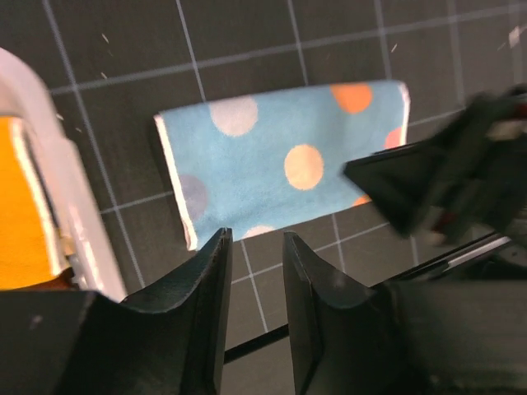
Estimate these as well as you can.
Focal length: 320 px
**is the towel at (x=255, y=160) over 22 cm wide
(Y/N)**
N

